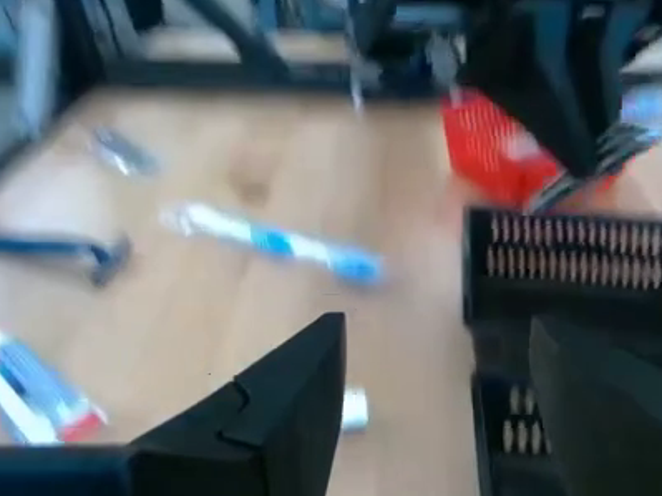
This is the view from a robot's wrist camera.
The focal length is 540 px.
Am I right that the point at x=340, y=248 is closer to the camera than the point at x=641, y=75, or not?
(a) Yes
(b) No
a
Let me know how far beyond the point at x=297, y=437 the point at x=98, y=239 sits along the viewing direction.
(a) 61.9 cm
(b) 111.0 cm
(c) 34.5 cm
c
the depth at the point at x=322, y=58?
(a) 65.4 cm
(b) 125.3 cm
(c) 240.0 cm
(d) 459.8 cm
a
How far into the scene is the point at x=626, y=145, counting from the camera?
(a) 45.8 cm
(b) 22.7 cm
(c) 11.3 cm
b
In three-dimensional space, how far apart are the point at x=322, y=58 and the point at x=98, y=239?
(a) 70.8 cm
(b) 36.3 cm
b
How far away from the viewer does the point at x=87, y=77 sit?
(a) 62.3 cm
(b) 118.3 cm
a
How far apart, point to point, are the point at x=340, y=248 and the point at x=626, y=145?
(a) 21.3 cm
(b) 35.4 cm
a
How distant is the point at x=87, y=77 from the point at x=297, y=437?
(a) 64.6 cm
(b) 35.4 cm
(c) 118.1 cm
a
